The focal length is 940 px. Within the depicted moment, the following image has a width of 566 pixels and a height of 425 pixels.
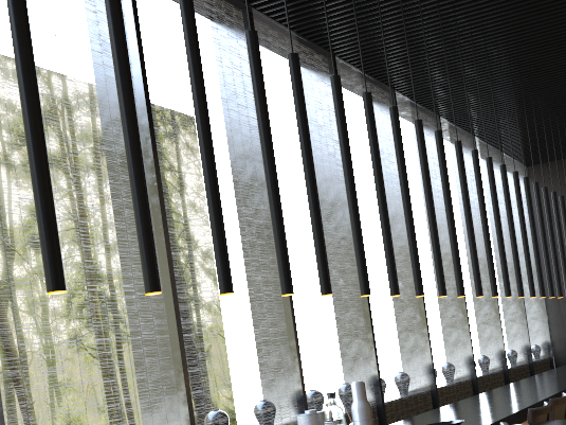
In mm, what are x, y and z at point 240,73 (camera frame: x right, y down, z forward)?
(-305, -1026, 7332)

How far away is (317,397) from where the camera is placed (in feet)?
23.7

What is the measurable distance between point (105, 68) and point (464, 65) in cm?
468

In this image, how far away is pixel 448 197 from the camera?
7024mm

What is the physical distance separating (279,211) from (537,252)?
567 centimetres

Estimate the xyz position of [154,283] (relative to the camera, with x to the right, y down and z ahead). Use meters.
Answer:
(-0.47, 0.26, 3.50)

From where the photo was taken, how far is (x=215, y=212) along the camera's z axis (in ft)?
13.1

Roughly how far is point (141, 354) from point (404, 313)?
14.3 ft

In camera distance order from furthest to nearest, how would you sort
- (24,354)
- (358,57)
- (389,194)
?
1. (24,354)
2. (389,194)
3. (358,57)

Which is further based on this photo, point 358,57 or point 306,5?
point 358,57

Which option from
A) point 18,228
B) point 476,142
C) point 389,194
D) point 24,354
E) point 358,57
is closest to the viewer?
point 18,228

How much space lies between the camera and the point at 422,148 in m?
6.68

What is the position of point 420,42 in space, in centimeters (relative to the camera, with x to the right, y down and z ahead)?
(124, -151, 860)

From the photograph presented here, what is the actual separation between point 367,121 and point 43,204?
10.2 feet

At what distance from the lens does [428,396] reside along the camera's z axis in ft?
31.0

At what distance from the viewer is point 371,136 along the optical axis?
584 centimetres

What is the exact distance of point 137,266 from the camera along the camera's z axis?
581cm

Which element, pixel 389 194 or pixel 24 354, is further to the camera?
pixel 24 354

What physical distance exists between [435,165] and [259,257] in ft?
15.3

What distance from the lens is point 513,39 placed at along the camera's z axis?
29.0 ft

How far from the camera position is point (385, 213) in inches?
227

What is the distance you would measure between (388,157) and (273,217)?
5.60 meters

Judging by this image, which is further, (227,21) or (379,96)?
(379,96)
